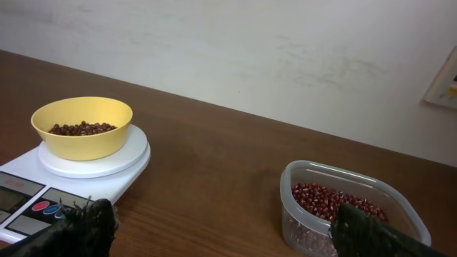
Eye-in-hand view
Input: What's the approach-axis offset to the bowl at pixel 82,148 from the fingertips?
A. 38 mm
B. 175 mm
C. 82 mm
Output: B.
Input: How far are you from the container at pixel 328,198? Measure from the fingertips.
A. 147 mm
B. 259 mm
Output: B.
Input: Where does the bowl at pixel 82,148 sit, left or right, with respect to the gripper?
A. left
B. right
Output: A.
